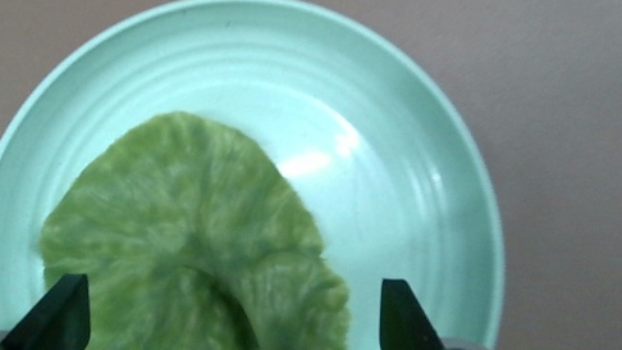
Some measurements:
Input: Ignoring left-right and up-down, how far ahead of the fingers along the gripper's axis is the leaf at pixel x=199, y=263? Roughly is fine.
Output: Something like 0.03 metres.
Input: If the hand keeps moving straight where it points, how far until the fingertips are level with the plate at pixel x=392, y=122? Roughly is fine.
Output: I'd say 0.06 metres.
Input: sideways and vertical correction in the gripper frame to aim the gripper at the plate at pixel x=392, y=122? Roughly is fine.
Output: It's 0.07 metres right and 0.05 metres up.
